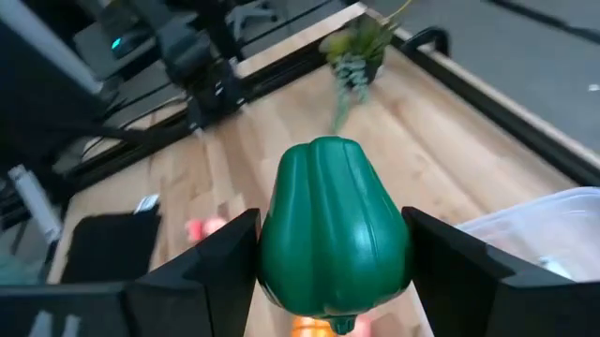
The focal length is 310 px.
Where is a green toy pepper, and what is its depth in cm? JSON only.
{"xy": [336, 249], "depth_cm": 8.0}
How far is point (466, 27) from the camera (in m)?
2.03
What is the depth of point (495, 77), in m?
1.67
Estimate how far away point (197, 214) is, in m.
0.49
